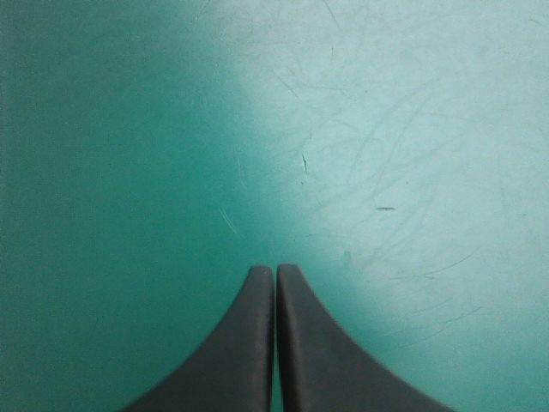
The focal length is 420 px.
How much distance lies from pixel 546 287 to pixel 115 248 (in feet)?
0.745

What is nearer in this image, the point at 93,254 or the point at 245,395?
the point at 245,395

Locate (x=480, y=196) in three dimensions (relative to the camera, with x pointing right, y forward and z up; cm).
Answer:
(11.0, 22.5, -0.6)

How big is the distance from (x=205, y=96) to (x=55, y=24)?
0.367ft

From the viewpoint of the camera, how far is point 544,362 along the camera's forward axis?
0.679ft

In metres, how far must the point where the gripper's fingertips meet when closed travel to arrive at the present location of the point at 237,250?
0.115

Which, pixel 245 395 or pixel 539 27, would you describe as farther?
pixel 539 27

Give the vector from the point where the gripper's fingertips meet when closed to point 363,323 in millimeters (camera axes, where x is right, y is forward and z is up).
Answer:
(46, 99, -40)

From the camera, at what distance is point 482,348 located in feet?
0.693

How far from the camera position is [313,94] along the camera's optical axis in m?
0.245

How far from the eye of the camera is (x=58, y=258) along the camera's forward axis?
24.3cm

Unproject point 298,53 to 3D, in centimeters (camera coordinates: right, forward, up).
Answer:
(1.6, 25.1, 7.7)

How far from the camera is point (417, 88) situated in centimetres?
23.9

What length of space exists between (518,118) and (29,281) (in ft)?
0.932

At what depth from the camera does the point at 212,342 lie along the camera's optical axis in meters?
0.079

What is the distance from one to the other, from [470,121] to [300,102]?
93 millimetres

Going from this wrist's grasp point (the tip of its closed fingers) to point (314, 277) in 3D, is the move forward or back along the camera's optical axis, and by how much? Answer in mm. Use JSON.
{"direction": "forward", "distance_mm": 106}

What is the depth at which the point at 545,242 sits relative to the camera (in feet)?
0.713

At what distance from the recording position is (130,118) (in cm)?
25.4

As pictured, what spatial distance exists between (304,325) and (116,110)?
212mm

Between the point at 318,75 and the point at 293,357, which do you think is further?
the point at 318,75

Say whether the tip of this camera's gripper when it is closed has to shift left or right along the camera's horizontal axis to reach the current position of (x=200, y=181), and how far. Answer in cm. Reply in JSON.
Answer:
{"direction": "left", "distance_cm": 4.2}

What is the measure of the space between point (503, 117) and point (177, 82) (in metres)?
0.184

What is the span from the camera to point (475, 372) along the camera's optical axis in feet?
0.687

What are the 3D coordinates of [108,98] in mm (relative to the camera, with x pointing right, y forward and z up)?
(-98, 259, 52)
